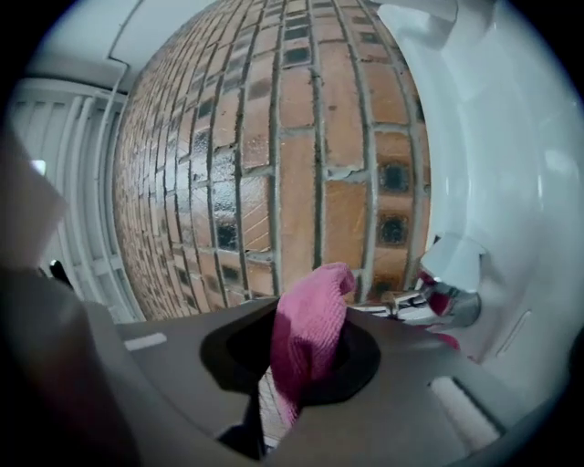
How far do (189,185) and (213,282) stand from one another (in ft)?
0.650

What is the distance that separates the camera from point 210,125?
7.40 inches

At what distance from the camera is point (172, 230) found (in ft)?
0.870

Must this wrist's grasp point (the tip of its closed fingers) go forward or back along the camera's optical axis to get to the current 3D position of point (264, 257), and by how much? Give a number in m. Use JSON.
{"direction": "forward", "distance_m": 0.094}

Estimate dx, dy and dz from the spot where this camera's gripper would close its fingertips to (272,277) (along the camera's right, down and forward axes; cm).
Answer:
(-2.5, 1.8, 9.7)

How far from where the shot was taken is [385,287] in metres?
0.157

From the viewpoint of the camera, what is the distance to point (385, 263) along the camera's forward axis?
5.98 inches

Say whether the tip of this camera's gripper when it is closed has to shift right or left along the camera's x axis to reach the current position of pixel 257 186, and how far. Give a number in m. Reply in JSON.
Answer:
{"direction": "left", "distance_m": 0.043}

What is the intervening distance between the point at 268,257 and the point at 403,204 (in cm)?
19.0

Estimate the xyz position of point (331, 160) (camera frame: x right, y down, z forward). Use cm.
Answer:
(4.5, -8.5, 15.1)

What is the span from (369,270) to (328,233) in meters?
0.071

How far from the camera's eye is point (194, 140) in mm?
203

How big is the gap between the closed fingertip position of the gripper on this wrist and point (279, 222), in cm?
10.1

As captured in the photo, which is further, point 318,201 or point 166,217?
point 166,217

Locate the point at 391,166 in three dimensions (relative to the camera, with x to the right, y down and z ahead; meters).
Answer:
(0.114, -0.075, 0.132)

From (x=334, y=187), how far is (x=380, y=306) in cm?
13.3

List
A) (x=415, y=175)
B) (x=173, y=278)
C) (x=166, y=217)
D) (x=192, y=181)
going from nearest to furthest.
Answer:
(x=415, y=175) < (x=192, y=181) < (x=166, y=217) < (x=173, y=278)

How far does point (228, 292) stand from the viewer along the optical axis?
241mm

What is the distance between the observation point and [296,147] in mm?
159

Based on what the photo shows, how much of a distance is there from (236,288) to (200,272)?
0.332ft

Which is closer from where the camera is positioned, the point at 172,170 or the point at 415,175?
the point at 415,175

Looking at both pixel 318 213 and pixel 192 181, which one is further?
pixel 192 181

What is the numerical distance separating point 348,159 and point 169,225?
1.283 ft

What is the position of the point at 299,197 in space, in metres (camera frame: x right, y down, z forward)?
(0.008, -0.042, 0.170)

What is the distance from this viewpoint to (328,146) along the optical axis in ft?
0.487

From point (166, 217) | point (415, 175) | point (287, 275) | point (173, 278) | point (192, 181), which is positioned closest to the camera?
point (415, 175)

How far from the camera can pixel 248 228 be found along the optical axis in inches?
7.85
